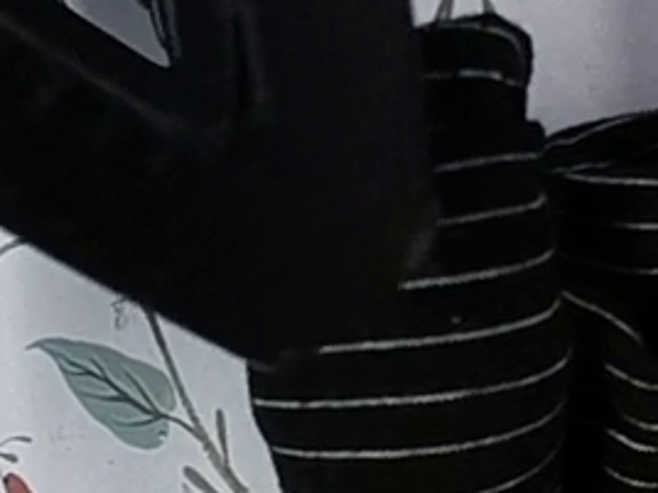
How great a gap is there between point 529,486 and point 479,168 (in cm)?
3.0

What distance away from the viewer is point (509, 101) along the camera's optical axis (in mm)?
73

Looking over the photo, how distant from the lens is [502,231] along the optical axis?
0.233 ft

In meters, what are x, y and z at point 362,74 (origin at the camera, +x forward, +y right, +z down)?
(0.048, 0.002, -0.010)

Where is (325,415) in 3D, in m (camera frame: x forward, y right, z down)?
(0.071, 0.000, 0.015)

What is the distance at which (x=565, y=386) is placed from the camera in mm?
76

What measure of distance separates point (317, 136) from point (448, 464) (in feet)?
0.116

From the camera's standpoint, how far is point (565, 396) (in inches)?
3.00

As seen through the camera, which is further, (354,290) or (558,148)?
(558,148)

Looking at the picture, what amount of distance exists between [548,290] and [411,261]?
0.025 meters

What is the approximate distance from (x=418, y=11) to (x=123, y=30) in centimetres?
5.6

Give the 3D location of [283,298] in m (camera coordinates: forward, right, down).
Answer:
(0.052, -0.003, 0.003)

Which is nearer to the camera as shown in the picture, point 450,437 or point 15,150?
point 15,150

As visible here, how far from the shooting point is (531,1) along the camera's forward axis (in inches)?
4.49

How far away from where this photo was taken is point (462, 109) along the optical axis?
72 millimetres

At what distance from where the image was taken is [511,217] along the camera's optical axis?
7.1 centimetres

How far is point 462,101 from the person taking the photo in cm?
7.2

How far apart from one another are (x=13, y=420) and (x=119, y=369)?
0.095ft

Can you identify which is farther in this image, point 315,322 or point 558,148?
point 558,148

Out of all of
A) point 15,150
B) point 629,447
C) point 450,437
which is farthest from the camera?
point 629,447

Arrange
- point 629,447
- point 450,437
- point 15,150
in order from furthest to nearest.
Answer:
point 629,447
point 450,437
point 15,150

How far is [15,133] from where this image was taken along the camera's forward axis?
4.3 cm

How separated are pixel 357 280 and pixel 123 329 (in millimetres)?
95
